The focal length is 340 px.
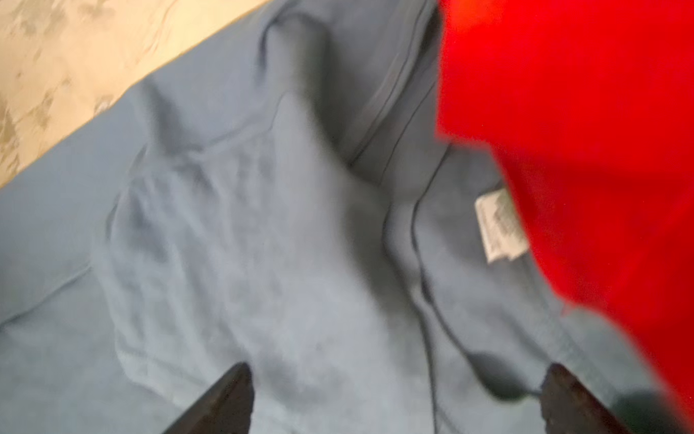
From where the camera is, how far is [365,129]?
0.578ft

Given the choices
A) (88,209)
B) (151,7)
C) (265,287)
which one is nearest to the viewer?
(265,287)

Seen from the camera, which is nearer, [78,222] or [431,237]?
[431,237]

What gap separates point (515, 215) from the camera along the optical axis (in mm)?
141

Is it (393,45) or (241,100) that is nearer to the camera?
(393,45)

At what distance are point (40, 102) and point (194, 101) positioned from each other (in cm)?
17.8

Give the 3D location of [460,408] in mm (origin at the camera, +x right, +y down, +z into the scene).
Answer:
(53, 82, 157)

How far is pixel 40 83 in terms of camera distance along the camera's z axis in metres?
0.319

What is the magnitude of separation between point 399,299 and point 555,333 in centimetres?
7.0

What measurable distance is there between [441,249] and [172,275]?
0.572 ft

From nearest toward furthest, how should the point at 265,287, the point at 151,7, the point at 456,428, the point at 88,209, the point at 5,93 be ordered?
the point at 456,428
the point at 265,287
the point at 151,7
the point at 88,209
the point at 5,93

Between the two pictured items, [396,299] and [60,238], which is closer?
[396,299]

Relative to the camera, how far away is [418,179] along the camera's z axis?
0.540 feet

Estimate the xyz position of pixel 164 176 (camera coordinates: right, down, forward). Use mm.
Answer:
(-110, -24, 229)

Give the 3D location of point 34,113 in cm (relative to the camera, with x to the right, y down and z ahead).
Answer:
(-25.5, -8.2, 32.3)

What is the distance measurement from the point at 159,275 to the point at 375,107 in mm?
173

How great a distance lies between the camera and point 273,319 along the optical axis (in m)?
0.204

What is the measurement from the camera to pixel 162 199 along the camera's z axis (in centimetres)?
23.2

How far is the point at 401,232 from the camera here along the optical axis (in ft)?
0.555

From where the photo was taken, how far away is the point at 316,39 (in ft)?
0.586

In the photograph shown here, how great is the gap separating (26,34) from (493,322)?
16.80 inches

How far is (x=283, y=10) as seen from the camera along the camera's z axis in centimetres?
18.5

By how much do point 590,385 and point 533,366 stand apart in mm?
22
